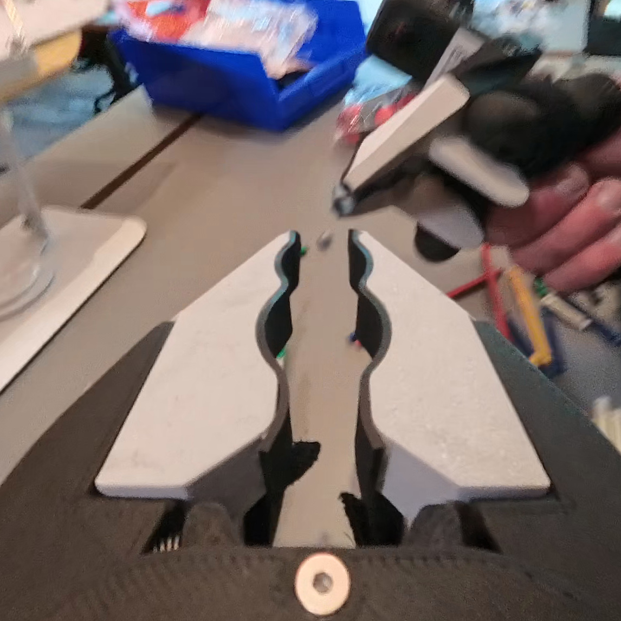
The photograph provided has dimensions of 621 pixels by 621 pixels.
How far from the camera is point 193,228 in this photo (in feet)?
1.409

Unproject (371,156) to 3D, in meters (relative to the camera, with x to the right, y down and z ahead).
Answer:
(0.022, -0.056, 0.153)

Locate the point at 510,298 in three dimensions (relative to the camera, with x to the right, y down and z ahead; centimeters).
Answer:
(14.9, -1.1, 31.9)

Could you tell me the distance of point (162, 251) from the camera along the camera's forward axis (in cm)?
41.1

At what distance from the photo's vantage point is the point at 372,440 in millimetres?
71

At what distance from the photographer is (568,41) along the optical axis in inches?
55.08

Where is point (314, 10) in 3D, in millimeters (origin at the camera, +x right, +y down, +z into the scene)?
(5, -430, 589)

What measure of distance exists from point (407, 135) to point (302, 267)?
0.221 m

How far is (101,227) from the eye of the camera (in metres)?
0.443

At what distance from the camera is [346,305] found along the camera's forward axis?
336mm

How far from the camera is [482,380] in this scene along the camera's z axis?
8.0 centimetres

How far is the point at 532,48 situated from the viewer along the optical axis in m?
0.177

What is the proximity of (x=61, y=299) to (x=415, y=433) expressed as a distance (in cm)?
38.5

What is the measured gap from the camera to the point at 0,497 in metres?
0.065
